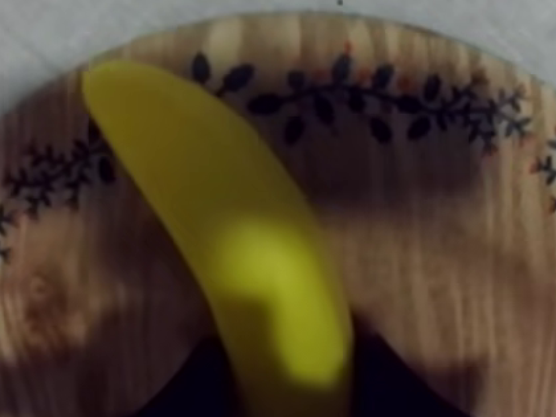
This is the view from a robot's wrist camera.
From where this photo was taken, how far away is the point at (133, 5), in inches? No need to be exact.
~6 inches
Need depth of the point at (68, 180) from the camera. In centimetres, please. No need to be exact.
~15 centimetres
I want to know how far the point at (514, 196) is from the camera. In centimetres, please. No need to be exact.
~15 centimetres
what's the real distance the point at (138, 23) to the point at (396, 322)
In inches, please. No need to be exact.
~5 inches
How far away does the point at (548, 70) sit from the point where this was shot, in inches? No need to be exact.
~6 inches
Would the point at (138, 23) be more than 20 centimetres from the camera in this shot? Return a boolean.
False
